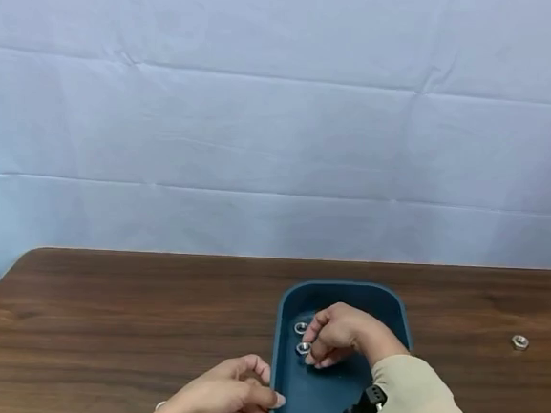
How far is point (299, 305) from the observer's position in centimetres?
62.2

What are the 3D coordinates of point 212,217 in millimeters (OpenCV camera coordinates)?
(-98, 21, 735)

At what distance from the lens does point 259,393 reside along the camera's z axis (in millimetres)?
462

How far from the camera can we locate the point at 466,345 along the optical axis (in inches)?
23.86

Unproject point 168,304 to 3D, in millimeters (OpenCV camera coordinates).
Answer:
(-160, 165, 707)

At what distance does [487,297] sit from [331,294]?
26.8 centimetres

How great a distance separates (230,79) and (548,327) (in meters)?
0.59

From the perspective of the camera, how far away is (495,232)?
0.69 metres

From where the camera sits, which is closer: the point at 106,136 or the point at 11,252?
the point at 106,136

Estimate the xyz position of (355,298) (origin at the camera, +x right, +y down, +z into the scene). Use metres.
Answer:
(0.110, 0.141, 0.619)

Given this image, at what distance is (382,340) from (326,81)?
1.117 feet

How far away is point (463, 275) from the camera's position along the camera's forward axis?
2.391 feet

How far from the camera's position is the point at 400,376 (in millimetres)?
423

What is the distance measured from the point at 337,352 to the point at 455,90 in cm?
38.7

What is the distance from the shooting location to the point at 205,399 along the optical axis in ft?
1.44

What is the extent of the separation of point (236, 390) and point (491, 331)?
0.39 metres

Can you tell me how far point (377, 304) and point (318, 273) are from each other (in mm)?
148

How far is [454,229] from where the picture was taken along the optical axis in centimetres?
69.5

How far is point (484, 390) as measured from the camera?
1.767ft
